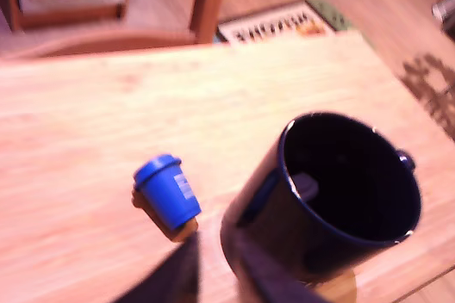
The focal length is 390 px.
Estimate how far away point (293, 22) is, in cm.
174.5
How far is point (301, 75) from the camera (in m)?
0.393
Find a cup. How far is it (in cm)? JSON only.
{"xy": [331, 197], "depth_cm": 26.2}
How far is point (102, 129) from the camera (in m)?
0.292
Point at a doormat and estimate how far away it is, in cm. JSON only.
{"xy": [308, 16], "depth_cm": 180.5}
